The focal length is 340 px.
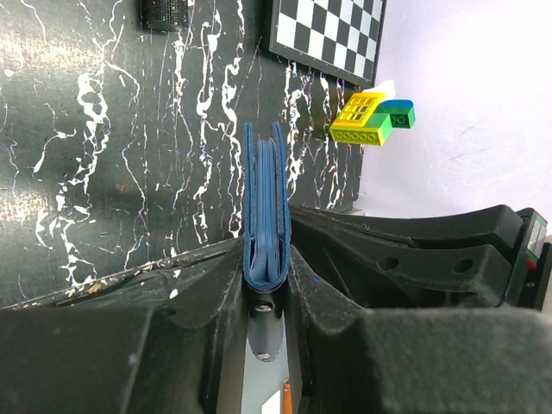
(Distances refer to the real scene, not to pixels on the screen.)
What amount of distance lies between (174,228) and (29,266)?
152 mm

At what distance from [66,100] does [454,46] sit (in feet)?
2.111

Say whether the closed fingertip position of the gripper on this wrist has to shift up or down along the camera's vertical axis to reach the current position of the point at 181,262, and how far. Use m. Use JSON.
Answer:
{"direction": "down", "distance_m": 0.049}

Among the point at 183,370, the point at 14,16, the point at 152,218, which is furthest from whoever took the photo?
the point at 152,218

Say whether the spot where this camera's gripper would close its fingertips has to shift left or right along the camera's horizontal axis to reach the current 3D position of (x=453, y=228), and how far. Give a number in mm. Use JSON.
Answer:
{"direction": "right", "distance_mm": 85}

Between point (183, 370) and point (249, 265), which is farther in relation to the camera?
point (249, 265)

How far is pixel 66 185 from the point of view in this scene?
12.17 inches

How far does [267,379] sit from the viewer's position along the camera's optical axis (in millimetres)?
651

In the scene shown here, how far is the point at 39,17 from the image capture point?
10.54 inches

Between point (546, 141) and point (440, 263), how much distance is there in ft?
1.896

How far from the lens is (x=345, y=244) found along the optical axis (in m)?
0.173

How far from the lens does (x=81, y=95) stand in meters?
0.302

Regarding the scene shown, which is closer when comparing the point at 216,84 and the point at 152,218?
the point at 152,218

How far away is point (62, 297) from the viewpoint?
328mm

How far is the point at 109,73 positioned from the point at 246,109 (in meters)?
0.185

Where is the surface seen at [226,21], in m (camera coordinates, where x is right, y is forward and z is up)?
(-0.052, 0.402, 0.226)

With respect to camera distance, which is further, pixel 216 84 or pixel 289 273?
pixel 216 84

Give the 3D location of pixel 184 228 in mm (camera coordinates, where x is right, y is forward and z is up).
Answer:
(-107, 421, -23)

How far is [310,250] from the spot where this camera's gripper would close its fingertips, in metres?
0.054

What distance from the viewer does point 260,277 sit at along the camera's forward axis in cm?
10.6

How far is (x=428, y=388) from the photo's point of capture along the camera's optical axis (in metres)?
0.029

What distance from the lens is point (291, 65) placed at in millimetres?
506

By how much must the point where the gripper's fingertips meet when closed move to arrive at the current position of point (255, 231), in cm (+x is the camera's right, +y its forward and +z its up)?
(-0.3, -3.8, 1.1)

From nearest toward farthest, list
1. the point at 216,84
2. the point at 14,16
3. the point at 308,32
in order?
the point at 14,16 → the point at 216,84 → the point at 308,32

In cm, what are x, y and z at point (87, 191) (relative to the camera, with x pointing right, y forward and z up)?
(-17.6, 32.4, 1.7)

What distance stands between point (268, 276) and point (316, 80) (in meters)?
0.520

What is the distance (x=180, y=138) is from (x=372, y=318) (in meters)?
0.385
